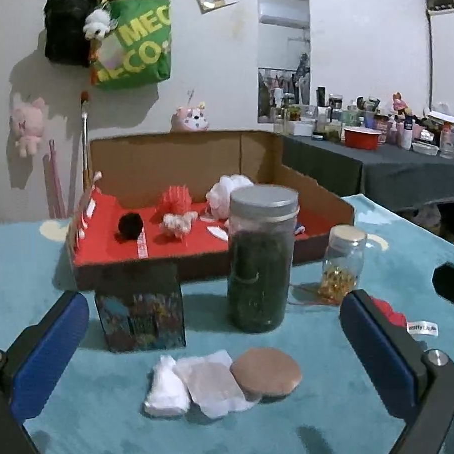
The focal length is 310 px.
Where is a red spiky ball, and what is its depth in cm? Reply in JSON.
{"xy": [174, 202], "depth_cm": 47.5}
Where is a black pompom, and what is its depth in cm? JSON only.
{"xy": [129, 226], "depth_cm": 41.8}
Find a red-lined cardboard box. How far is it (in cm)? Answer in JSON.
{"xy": [113, 246], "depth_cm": 40.5}
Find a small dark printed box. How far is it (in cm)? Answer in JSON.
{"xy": [141, 318], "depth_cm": 22.6}
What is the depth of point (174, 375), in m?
0.195
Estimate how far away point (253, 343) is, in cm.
25.0
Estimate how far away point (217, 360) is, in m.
0.221
